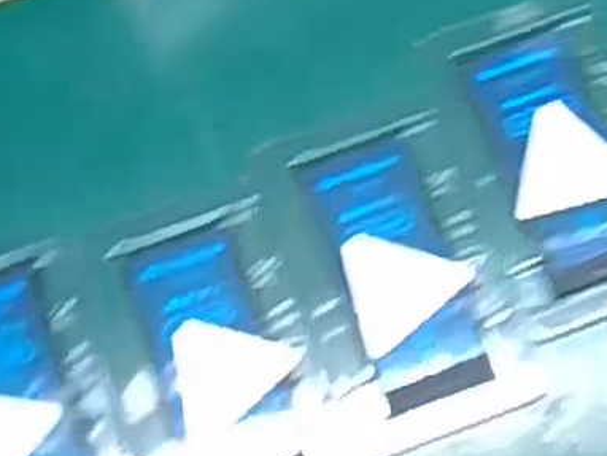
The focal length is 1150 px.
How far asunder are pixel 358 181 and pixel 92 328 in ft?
0.375

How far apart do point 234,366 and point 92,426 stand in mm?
57

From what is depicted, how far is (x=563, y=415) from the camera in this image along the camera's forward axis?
16.53 inches

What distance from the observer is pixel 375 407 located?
0.419m

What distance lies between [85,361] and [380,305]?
0.113 meters

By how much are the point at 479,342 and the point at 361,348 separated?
0.145 ft

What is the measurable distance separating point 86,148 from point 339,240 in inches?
4.32

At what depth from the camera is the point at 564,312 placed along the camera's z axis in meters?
0.427

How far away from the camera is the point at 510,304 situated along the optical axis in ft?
1.401

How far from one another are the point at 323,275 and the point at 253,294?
0.089 feet

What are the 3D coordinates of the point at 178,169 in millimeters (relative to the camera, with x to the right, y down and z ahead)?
(-48, -23, 452)

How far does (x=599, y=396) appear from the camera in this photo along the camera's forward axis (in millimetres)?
422

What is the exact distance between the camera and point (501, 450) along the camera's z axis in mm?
419

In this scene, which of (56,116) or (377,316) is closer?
(377,316)

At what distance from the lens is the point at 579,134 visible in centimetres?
43.7

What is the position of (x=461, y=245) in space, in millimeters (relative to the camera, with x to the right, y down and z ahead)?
(60, 7, 432)

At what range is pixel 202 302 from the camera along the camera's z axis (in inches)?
17.09

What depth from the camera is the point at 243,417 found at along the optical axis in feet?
1.382

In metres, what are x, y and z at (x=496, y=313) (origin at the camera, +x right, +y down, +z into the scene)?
(0.073, 0.032, 0.426)

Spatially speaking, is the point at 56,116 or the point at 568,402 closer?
the point at 568,402
